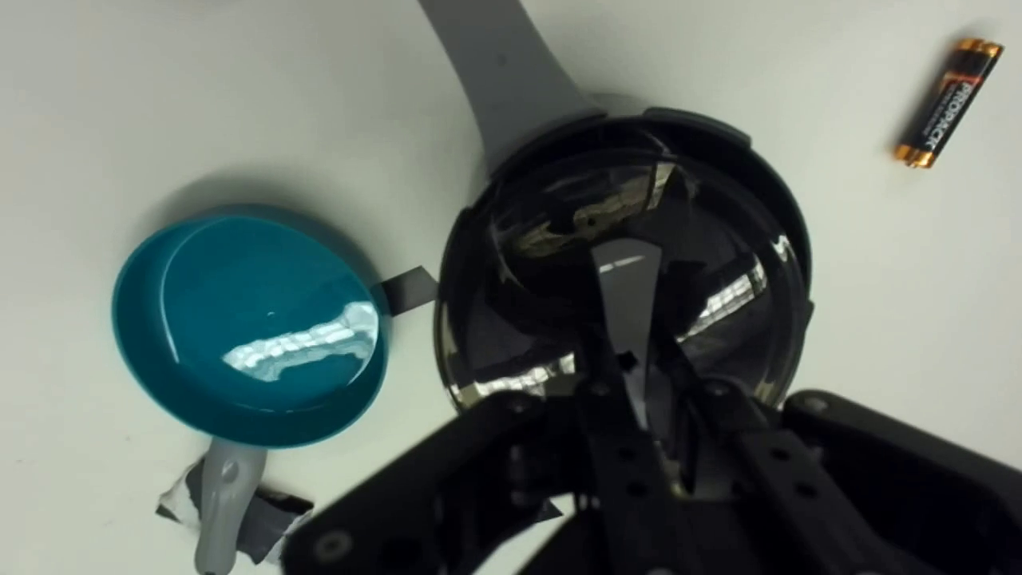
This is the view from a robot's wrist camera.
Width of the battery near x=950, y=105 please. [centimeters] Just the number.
1.6
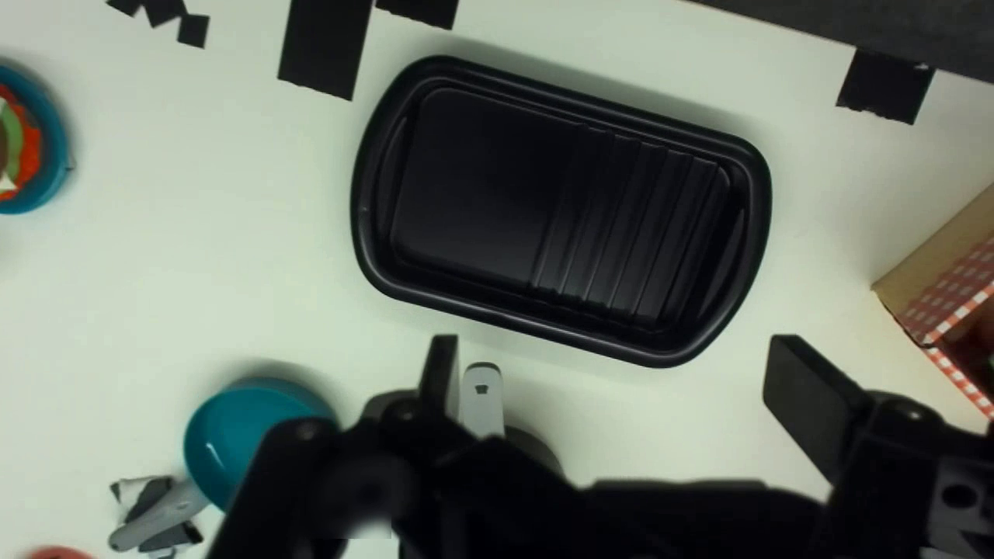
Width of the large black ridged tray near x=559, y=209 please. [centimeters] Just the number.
15.1
